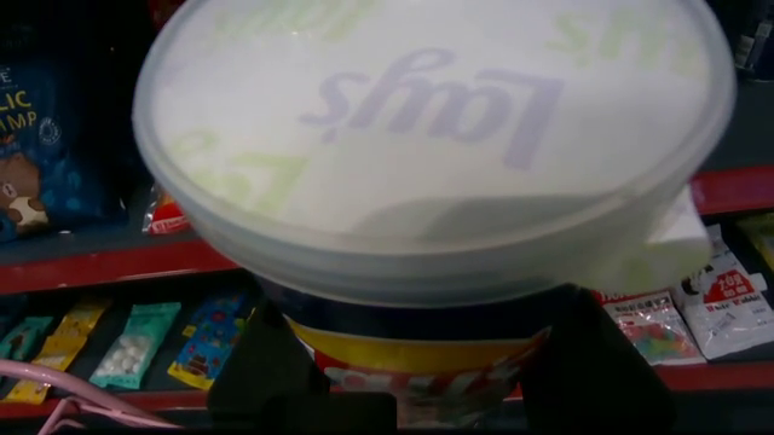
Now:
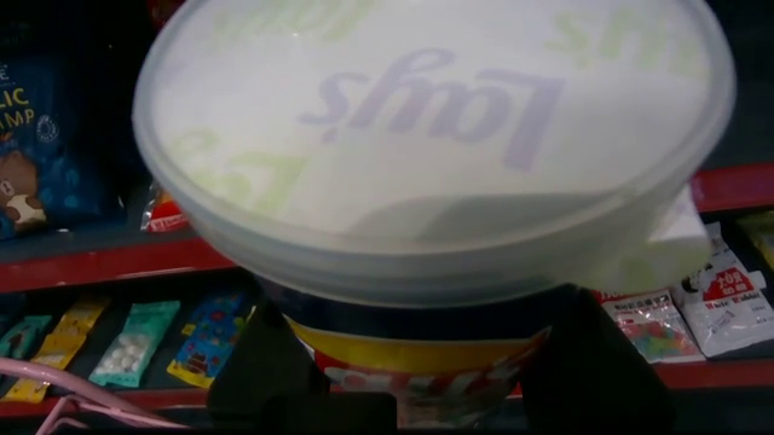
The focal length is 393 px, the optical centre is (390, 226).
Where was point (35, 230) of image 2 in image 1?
[37, 232]
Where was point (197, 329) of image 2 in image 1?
[198, 330]
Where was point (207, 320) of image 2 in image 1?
[208, 321]
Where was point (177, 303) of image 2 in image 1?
[177, 305]
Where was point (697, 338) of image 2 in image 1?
[697, 341]
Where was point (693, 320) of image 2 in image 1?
[694, 323]
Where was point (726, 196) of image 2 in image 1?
[726, 198]
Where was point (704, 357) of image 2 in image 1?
[705, 359]
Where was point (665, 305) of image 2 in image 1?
[666, 307]
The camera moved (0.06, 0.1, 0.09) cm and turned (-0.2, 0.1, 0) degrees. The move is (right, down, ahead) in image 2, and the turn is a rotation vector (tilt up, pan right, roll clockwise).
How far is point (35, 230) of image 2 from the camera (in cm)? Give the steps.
In image 1: (37, 232)
Lens distortion: small
Corrected for the turn = (37, 232) rotated by (0.2, -0.1, 0) degrees = (36, 231)
Parallax in x = 36 - 35 = 1 px, too small to triangulate
Depth by eye: about 54.3 cm
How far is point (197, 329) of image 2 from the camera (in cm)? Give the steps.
In image 1: (198, 330)
Lens distortion: small
Corrected for the turn = (198, 330) rotated by (0.2, -0.1, 0) degrees = (197, 329)
Parallax in x = 197 - 197 = 0 px, too small to triangulate
Depth by eye: about 90.0 cm
